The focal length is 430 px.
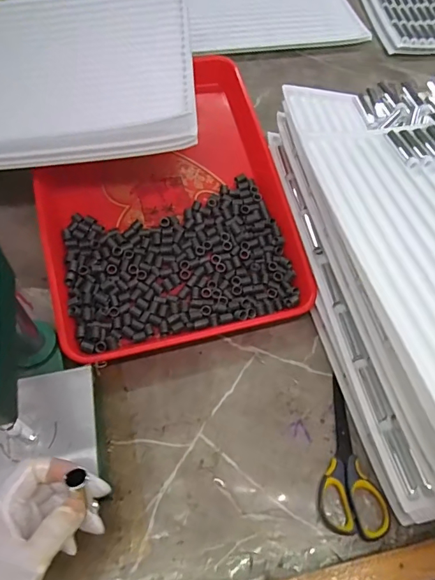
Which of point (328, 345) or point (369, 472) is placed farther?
point (328, 345)

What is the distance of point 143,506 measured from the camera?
41.8 centimetres

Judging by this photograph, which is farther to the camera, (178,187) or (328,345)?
(178,187)

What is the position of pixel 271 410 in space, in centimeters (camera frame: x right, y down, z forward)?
(5.9, 13.2, 47.2)

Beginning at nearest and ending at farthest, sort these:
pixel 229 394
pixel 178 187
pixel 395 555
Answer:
1. pixel 395 555
2. pixel 229 394
3. pixel 178 187

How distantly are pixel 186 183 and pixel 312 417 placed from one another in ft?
1.101

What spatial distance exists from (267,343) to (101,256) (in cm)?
22.6

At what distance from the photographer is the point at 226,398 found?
1.569ft

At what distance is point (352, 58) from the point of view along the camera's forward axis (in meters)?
0.850

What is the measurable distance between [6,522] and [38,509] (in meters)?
0.037

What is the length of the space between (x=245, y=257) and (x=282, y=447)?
0.227 m

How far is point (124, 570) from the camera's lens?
39.0 cm

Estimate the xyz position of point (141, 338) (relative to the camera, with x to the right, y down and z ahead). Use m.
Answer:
(-0.088, 0.056, 0.499)

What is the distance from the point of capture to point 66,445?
0.401 metres

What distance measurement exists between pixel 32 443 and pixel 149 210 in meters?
0.304

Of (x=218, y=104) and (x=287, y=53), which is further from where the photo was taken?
(x=287, y=53)

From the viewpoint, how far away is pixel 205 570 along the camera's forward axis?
1.280ft

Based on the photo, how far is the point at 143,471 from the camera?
43.4cm

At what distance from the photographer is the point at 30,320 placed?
45.1cm

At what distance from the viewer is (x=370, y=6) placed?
0.904 m

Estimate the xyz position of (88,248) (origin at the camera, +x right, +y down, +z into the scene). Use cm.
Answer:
(-15.8, -5.1, 53.0)

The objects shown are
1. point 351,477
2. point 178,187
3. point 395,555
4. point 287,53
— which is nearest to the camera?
point 395,555

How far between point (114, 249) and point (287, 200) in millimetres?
231
